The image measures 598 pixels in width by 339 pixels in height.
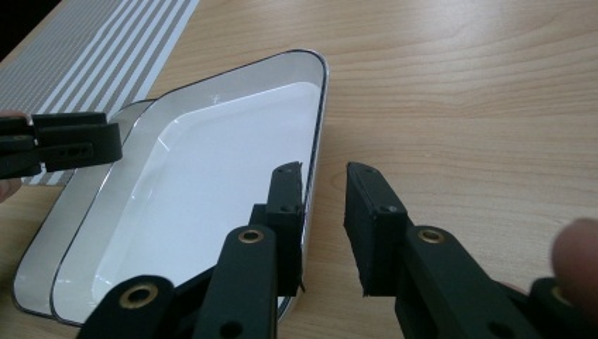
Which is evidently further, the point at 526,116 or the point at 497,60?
the point at 497,60

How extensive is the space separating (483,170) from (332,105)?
0.099 m

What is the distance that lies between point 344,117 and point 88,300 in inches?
7.32

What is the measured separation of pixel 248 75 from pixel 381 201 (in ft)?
0.491

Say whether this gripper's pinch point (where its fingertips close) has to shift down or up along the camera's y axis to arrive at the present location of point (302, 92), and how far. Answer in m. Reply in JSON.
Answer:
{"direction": "up", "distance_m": 0.058}

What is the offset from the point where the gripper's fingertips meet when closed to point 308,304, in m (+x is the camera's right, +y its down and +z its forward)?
(-0.004, 0.056, 0.034)

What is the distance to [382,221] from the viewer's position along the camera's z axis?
0.238 feet

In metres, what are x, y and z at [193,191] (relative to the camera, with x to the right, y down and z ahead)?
(-0.066, 0.013, 0.194)

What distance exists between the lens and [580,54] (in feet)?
0.567

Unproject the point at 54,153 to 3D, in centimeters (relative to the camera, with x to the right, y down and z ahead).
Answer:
(-13.1, -0.9, 16.3)

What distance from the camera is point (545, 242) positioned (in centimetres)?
13.1

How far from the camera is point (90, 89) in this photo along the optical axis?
32.1 centimetres

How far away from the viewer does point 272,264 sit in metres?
0.061

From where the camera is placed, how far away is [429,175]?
162mm

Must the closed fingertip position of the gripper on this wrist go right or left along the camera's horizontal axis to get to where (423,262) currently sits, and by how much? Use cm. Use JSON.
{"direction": "right", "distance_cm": 1.6}

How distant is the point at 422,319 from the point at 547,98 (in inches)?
6.43

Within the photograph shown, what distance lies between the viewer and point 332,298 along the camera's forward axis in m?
0.144

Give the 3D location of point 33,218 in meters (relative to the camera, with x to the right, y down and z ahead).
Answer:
(-0.208, 0.038, 0.239)

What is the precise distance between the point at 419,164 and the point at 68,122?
0.214m

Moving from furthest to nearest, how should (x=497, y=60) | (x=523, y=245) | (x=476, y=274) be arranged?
(x=497, y=60)
(x=523, y=245)
(x=476, y=274)

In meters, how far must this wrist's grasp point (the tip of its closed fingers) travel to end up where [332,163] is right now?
0.073

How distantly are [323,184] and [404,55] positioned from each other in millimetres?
111

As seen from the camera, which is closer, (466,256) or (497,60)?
(466,256)

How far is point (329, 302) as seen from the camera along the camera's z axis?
14.4cm

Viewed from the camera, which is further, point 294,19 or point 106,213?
point 294,19

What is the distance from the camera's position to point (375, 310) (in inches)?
5.37

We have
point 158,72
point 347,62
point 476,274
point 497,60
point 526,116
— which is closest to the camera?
point 476,274
